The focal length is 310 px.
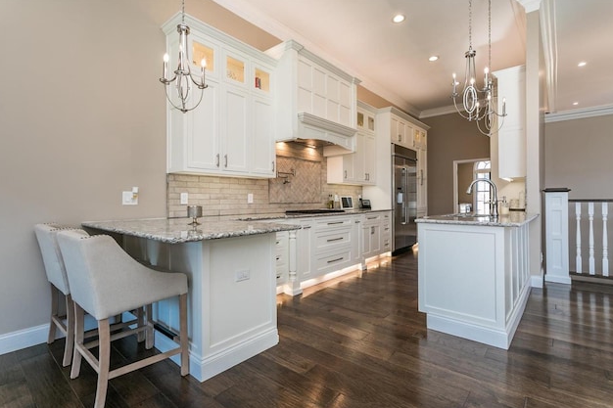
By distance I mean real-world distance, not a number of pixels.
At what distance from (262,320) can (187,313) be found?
522 mm

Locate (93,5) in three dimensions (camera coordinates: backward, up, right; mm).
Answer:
(-2510, 1622, -1739)

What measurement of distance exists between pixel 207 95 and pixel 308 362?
8.19 ft

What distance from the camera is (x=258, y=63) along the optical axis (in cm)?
352

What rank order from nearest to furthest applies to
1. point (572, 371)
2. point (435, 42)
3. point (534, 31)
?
1. point (572, 371)
2. point (534, 31)
3. point (435, 42)

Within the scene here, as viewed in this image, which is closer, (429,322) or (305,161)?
(429,322)

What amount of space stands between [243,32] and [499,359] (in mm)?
4029

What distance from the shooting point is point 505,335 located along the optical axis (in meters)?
2.18

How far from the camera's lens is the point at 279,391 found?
170cm

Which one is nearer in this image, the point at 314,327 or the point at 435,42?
the point at 314,327

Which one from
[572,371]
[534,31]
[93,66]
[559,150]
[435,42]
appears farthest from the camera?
[559,150]

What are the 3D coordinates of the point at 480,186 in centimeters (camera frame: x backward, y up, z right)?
(-1099, 62, 613)

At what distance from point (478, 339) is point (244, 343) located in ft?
5.57

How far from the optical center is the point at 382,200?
5745 millimetres

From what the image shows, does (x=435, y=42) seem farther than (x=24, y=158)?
Yes

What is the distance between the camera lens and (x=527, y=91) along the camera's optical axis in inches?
150

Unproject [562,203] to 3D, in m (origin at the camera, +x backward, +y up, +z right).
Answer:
(-3.91, 0.01, 3.21)

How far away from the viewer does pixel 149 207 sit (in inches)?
112

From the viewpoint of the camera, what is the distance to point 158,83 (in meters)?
2.89

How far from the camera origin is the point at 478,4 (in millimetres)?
3753

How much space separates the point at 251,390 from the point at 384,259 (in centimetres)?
412

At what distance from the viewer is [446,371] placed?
1.90 meters

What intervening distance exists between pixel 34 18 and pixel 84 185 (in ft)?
4.10
